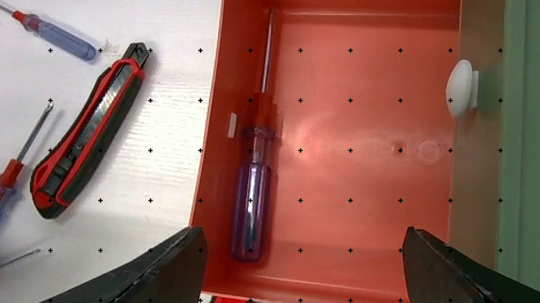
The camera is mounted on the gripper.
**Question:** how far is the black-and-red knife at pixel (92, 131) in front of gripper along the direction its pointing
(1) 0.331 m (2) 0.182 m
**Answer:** 2

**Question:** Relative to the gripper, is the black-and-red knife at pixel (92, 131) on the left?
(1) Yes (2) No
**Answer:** 1

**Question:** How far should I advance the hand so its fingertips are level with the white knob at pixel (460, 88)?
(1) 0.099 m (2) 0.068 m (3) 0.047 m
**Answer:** 3

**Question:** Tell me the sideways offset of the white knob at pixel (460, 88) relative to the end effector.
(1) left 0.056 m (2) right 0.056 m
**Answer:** 2

